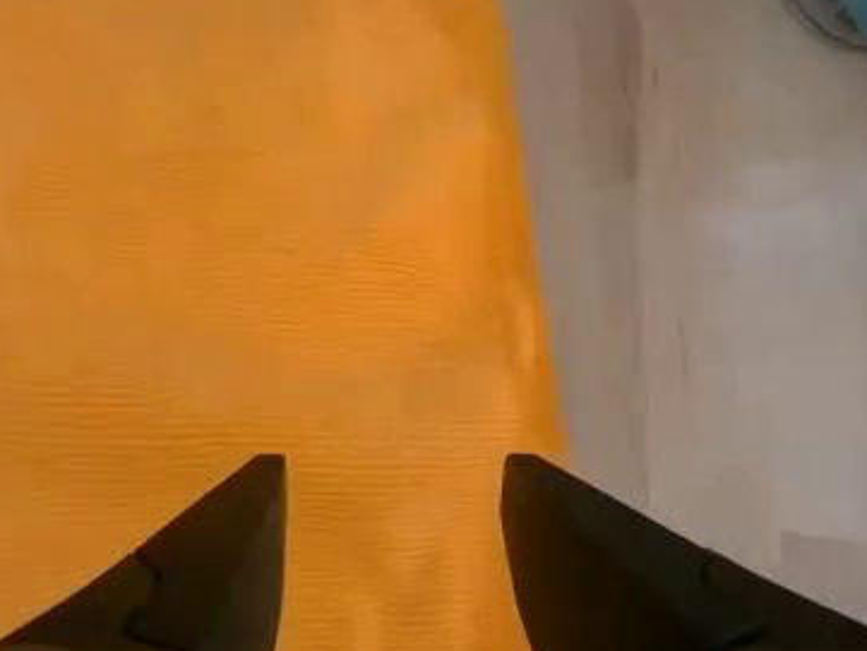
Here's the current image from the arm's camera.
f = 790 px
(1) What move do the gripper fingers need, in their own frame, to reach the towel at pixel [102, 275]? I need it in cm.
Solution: 7cm left, 1cm up and 9cm forward.
